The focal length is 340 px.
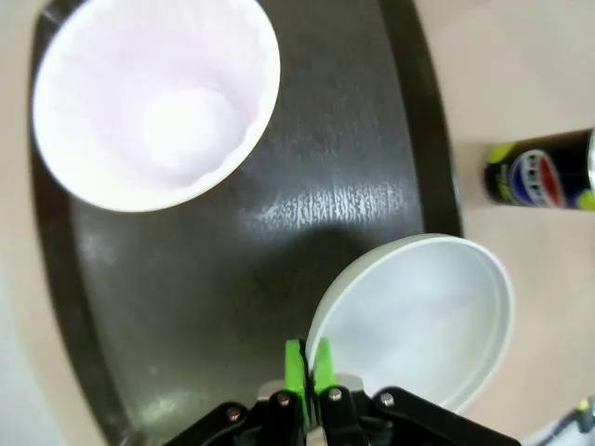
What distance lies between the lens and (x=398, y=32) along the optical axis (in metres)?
0.22

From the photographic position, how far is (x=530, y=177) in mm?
185

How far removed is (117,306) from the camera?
0.668ft

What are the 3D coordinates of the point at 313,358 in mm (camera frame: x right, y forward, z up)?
(9, 120, -48)

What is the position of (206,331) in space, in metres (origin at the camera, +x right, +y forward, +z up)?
(-0.056, 0.216, -0.068)

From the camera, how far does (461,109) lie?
237 mm

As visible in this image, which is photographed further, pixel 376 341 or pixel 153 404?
pixel 153 404

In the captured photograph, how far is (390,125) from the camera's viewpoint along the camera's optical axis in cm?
22.4

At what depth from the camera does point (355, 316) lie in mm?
157

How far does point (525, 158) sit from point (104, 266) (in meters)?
0.29

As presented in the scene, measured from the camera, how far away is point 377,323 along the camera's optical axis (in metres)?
0.16

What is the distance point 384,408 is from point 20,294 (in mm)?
246

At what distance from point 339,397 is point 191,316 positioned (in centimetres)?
14.4

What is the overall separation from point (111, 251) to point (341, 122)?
17.6cm

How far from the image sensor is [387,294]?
15.6 centimetres

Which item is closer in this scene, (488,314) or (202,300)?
(488,314)

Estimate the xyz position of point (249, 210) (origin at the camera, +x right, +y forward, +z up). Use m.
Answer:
(-0.026, 0.213, 0.013)

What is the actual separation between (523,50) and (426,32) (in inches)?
5.27

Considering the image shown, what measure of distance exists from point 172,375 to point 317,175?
0.17 meters

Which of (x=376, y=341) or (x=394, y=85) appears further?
(x=394, y=85)

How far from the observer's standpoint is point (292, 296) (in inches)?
8.82
